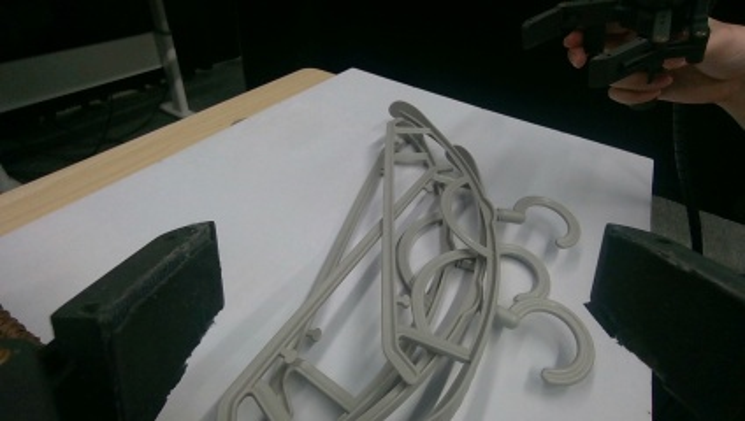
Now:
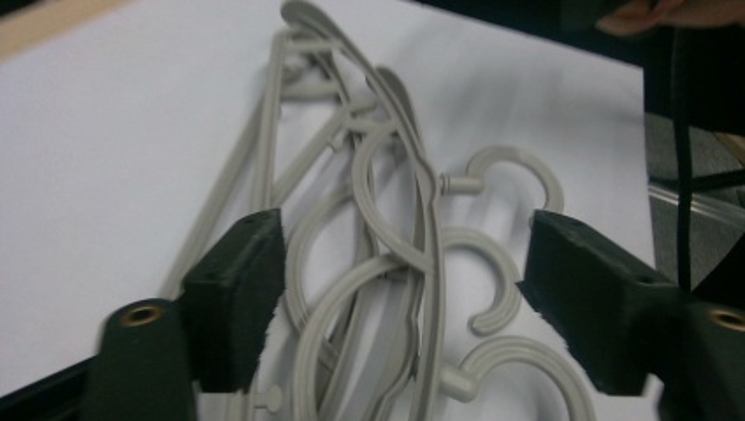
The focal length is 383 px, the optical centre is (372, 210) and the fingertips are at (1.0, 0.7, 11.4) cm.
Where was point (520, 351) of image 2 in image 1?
[547, 306]
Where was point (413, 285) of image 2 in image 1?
[479, 267]
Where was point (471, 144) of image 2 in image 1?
[516, 196]
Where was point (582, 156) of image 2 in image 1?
[597, 209]
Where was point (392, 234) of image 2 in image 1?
[466, 235]
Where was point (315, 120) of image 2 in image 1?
[412, 175]
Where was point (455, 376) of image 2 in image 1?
[506, 312]
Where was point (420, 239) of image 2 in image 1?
[484, 241]
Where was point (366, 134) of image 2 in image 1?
[446, 184]
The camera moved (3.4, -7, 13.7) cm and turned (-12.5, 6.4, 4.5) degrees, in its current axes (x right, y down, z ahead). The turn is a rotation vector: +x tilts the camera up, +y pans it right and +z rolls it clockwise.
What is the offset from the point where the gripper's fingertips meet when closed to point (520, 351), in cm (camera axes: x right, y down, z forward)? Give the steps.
In image 1: (547, 306)
Lens distortion: small
Corrected for the turn = (547, 306) rotated by (12.5, -6.4, -4.5) degrees = (497, 207)
Shift in y = 207 - 351 = -144 px
Pixels from centre = 207 - 210 = -3 px
Depth = (focal length * move down - pixels from centre * move ahead) / shift = (383 * (-7) - (-3) * 13.7) / (-144) = (-2681 - (-41.1)) / (-144) = -2639.9 / (-144) = 18.3 cm
Right of the camera = (x - centre x) * depth / focal length = (520 - 372) * 18.3 / 383 = 7.1 cm
Down from the camera = (y - centre y) * depth / focal length = (351 - 210) * 18.3 / 383 = 6.7 cm
From the fingertips = (right, down, depth) - fingertips = (7.1, 6.7, 18.3) - (1.0, 0.7, 11.4) = (6.1, 6.0, 6.9) cm
Between the fingers? no
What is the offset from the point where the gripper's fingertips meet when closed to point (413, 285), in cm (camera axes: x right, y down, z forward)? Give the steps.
In image 1: (479, 267)
Lens distortion: small
Corrected for the turn = (479, 267) rotated by (12.5, -6.4, -4.5) degrees = (434, 176)
Shift in y = 176 - 285 = -109 px
Pixels from centre = 176 - 210 = -34 px
Depth = (focal length * move down - pixels from centre * move ahead) / shift = (383 * (-7) - (-34) * 13.7) / (-109) = (-2681 - (-465.8)) / (-109) = -2215.2 / (-109) = 20.3 cm
Right of the camera = (x - centre x) * depth / focal length = (413 - 372) * 20.3 / 383 = 2.2 cm
Down from the camera = (y - centre y) * depth / focal length = (285 - 210) * 20.3 / 383 = 4.0 cm
From the fingertips = (right, down, depth) - fingertips = (2.2, 4.0, 20.3) - (1.0, 0.7, 11.4) = (1.2, 3.3, 8.9) cm
Between the fingers? no
